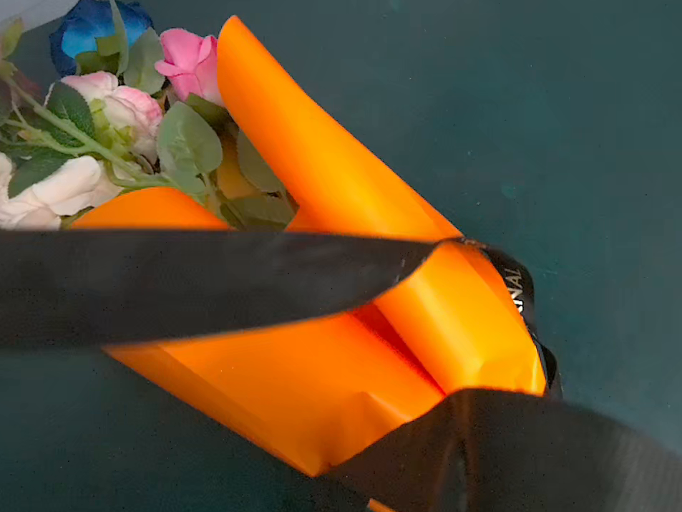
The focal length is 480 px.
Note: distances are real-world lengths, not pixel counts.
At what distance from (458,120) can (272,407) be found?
9.74 inches

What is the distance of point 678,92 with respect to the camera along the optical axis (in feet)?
1.156

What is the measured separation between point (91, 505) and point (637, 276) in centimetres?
32.9

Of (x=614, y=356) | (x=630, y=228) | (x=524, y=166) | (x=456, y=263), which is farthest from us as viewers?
(x=524, y=166)

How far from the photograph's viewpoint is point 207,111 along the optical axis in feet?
1.126

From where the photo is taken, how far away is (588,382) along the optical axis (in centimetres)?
27.0

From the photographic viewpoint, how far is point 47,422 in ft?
1.020

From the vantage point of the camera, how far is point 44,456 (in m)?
0.303

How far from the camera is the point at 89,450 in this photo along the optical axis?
0.988 feet

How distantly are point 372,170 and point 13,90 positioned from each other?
0.254m

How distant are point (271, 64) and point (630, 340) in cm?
25.3

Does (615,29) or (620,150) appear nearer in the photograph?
(620,150)

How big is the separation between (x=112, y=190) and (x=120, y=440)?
0.420 feet

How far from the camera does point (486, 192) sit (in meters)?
0.335

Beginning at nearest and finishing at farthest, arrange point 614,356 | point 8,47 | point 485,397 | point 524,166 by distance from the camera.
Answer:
point 485,397 → point 614,356 → point 524,166 → point 8,47

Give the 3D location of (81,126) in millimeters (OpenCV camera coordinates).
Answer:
(-149, -76, 338)

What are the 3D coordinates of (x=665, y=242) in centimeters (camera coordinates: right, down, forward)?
(23.0, -0.7, 29.9)

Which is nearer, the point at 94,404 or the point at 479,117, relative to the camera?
the point at 94,404

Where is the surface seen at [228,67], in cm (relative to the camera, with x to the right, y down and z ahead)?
(-4.4, -7.5, 21.7)

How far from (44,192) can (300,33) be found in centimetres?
22.0

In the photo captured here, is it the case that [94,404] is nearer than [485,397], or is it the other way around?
[485,397]

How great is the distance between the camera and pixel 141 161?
1.101ft

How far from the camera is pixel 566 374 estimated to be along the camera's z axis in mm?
275
